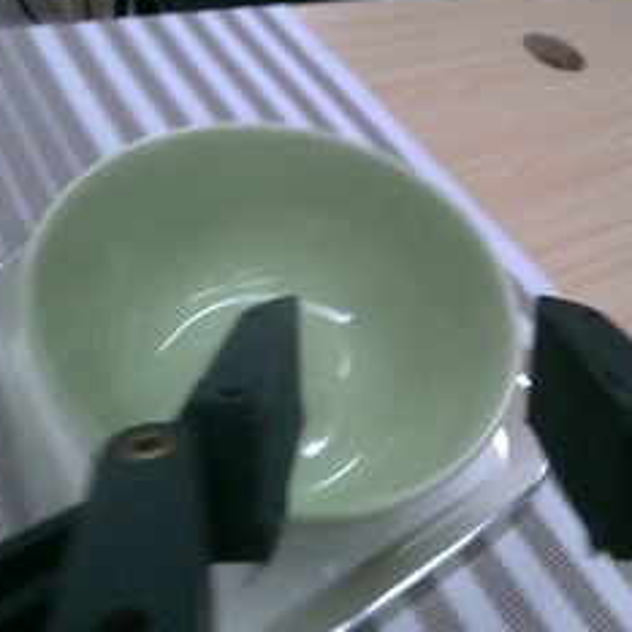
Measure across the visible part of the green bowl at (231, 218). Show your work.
Actual size ≈ 11.7 cm
Edge pixels: (35, 232), (505, 394)
Apparent size = √((505 − 35)² + (394 − 232)²) = 497 px
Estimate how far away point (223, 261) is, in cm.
19.9
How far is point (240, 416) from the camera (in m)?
0.072
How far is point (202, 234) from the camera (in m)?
0.190
